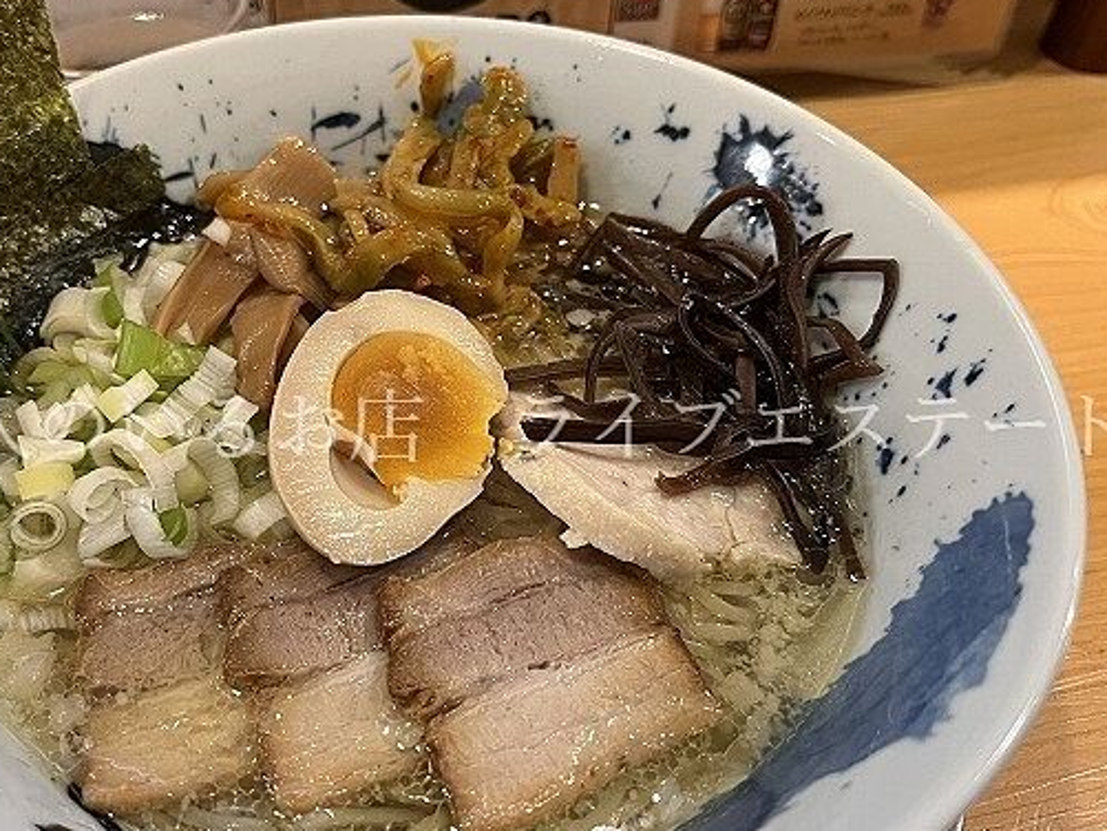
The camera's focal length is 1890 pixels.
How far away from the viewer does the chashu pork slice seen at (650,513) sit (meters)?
approximately 0.335 meters
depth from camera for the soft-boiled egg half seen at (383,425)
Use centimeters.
approximately 34.9 centimeters
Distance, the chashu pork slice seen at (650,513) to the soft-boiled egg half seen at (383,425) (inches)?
approximately 2.1 inches
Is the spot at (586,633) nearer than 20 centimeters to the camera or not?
no
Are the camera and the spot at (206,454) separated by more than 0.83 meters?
no
